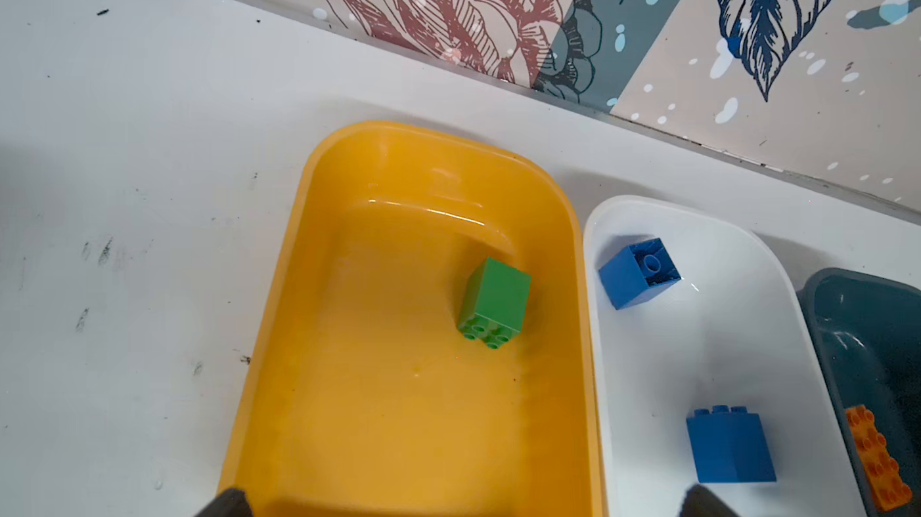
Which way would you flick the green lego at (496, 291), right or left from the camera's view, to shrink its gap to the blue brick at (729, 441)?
right
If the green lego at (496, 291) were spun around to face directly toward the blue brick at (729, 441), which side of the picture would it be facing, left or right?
right
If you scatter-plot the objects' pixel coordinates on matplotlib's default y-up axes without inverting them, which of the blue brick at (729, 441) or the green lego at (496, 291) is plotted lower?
the green lego
